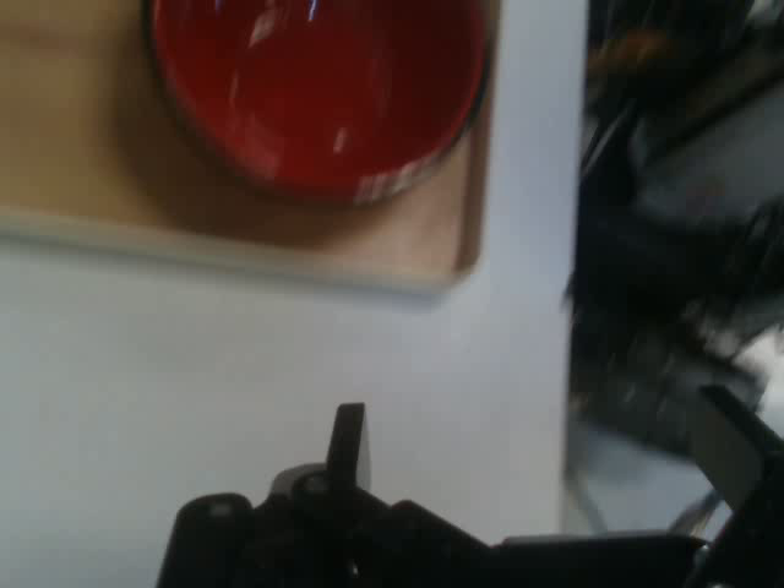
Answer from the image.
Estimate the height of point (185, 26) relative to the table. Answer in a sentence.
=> Measured up from the table, point (185, 26) is at 4.7 cm.
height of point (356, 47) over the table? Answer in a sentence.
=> Point (356, 47) is 1.9 cm above the table.
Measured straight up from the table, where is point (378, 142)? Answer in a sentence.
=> Point (378, 142) is 1.9 cm above the table.
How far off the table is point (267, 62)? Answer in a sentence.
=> Measured up from the table, point (267, 62) is at 1.5 cm.
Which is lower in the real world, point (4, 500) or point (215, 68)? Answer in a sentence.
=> Of point (4, 500) and point (215, 68), point (4, 500) is lower.
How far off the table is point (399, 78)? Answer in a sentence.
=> Relative to the table, the height of point (399, 78) is 2.6 cm.
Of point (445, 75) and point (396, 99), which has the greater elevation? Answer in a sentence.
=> Of point (445, 75) and point (396, 99), point (445, 75) is higher.
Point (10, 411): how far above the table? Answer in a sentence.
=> Point (10, 411) is 0.0 cm above the table.
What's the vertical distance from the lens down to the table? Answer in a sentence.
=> The camera is 36.6 cm above the table.
